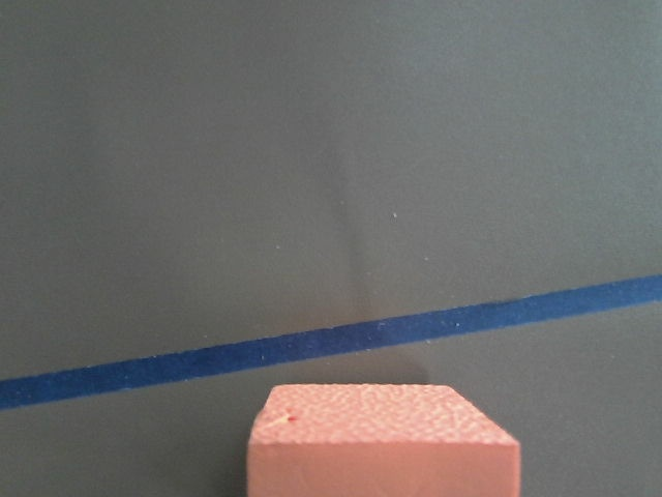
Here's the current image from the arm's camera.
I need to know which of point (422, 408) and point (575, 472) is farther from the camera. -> Point (575, 472).
